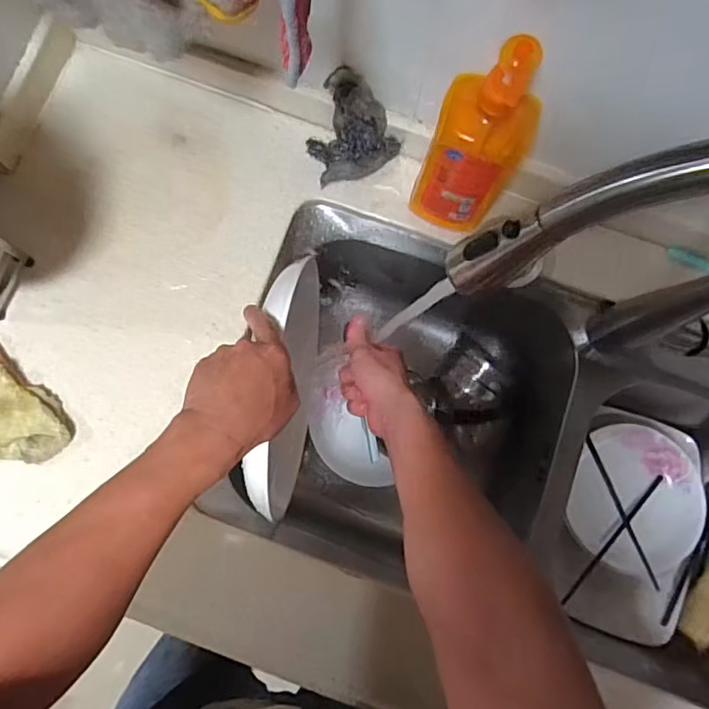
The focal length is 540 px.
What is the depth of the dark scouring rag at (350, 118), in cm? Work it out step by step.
Opposite edges: (330, 73), (377, 171)
Actual span ≈ 12.4 cm
Span in the image = sqrt((377 - 330)^2 + (171 - 73)^2) = 109 px
Distance from the camera = focal length * actual span / span in the image = 540 * 12.4 / 109 = 61.4 cm
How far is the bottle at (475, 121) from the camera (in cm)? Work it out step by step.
Opposite edges: (521, 33), (451, 231)
Actual span ≈ 20.6 cm
Span in the image = sqrt((521 - 451)^2 + (231 - 33)^2) = 210 px
Distance from the camera = focal length * actual span / span in the image = 540 * 20.6 / 210 = 53.0 cm
